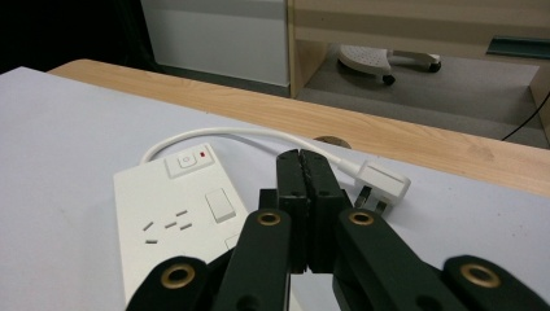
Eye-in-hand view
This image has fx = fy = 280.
> Please estimate how far pixel (452, 178) lies from the white plastic power strip at (175, 214).
A: 227 mm
B: 106 mm
A
> From where this photo was taken, how far away is the tiny red indicator light at (203, 154)?
A: 85 mm
B: 143 mm
C: 242 mm
C
> Which sits in front relative to the camera, the white plastic power strip at (175, 214) or pixel (253, 74)?
A: the white plastic power strip at (175, 214)
B: pixel (253, 74)
A
> What's nearer the camera in this picture, pixel (29, 204) or pixel (480, 38)?
A: pixel (480, 38)
B: pixel (29, 204)
B
> Report the depth value at pixel (334, 23).
A: 2657 mm
B: 1260 mm
B
